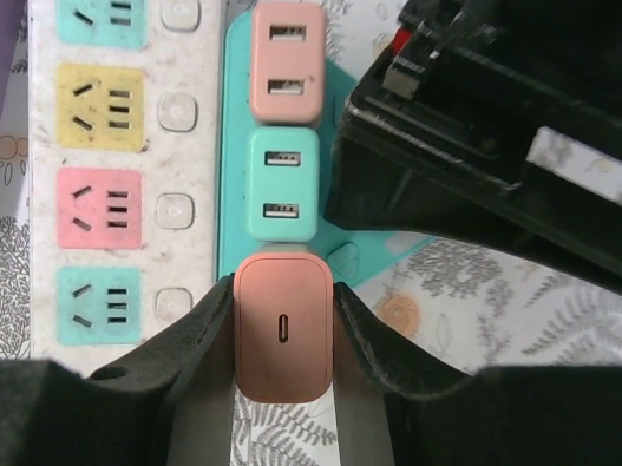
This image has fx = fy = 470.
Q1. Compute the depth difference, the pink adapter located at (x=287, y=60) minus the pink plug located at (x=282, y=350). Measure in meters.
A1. 0.029 meters.

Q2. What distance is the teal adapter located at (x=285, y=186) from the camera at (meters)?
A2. 0.160 meters.

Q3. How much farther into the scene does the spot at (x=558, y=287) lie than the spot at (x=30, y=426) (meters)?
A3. 0.255 meters.

